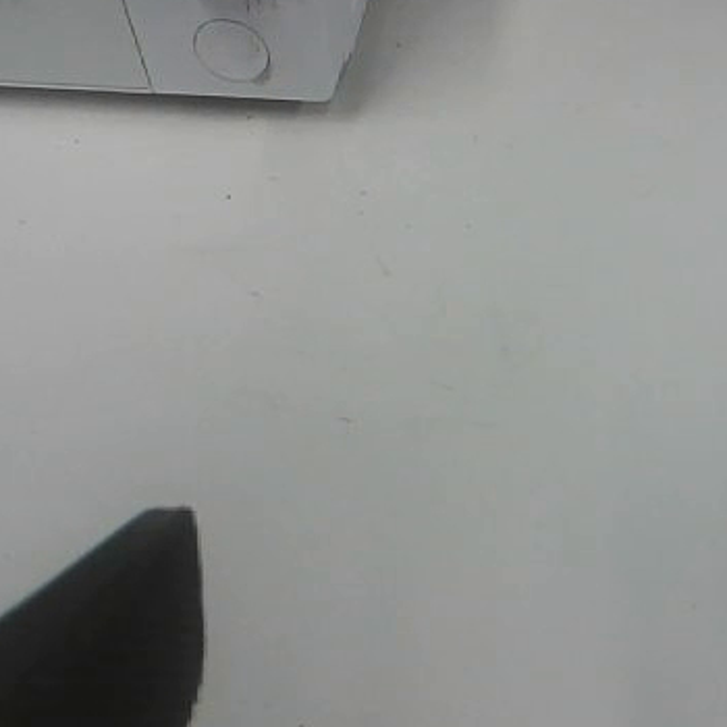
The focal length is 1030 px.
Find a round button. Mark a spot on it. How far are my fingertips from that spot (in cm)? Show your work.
Where the fingertips would meet: pixel (497, 581), depth ≈ 12.0 cm
Round button: pixel (235, 55), depth ≈ 50.5 cm
Forward = object depth − fingertip depth = 50.5 − 12.0 = 38.5 cm
Right of the fingertips ≈ -12.6 cm
Down from the fingertips ≈ -15.6 cm
Straight-line distance = √(forward² + right² + down²) = √(38.5² + (-12.6)² + (-15.6)²) = 43.4 cm
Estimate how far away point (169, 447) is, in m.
0.417
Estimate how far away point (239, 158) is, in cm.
52.5
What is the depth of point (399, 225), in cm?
49.4
